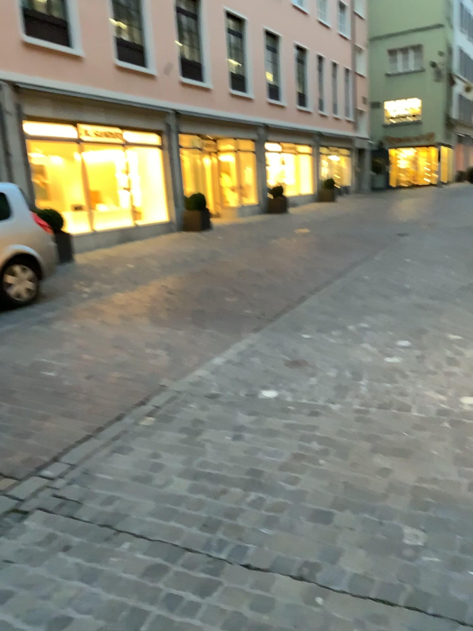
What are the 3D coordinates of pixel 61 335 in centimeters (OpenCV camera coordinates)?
(-156, 24, 474)

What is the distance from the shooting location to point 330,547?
1.89m

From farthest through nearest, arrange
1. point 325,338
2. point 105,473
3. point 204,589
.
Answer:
point 325,338
point 105,473
point 204,589

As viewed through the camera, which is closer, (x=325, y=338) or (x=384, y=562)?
(x=384, y=562)

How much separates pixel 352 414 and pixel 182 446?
3.10 ft

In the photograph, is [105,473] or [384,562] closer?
[384,562]

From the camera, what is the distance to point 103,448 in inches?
110

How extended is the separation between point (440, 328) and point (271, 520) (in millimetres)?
2643

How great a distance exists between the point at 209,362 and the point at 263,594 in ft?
7.67

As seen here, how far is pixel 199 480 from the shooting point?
2.40 meters

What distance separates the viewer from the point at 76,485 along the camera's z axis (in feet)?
8.07

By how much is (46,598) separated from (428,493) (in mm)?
1486

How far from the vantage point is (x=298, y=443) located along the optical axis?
265 cm

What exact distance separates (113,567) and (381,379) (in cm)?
202

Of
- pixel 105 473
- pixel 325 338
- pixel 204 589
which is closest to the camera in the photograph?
pixel 204 589

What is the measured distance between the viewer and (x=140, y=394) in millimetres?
3469

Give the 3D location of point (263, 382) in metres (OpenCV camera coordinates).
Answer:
(0.19, 0.49, 3.50)

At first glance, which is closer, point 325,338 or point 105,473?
point 105,473

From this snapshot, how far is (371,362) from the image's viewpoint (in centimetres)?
362

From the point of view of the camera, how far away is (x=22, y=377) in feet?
12.6

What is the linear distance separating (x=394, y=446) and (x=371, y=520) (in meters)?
0.59

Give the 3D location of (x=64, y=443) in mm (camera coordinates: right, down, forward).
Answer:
(-937, 738, 2879)

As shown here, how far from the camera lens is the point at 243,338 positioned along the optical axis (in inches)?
177
